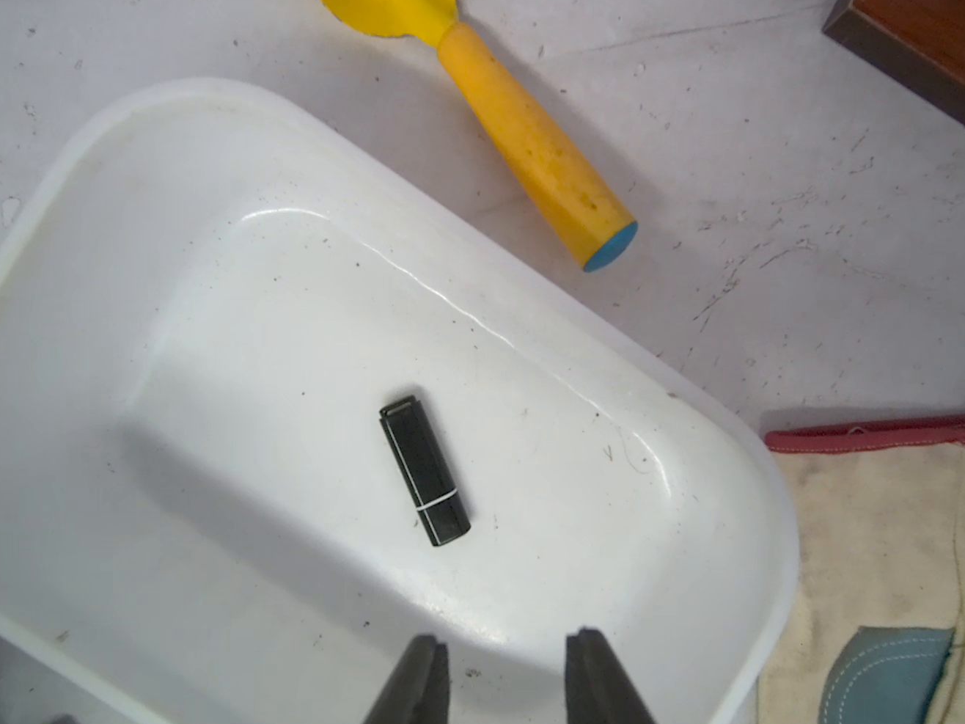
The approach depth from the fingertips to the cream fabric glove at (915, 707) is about 7.0 cm.
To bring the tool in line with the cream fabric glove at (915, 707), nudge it right.
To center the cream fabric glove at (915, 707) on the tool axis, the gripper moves 17.6 cm to the right and 12.5 cm down.
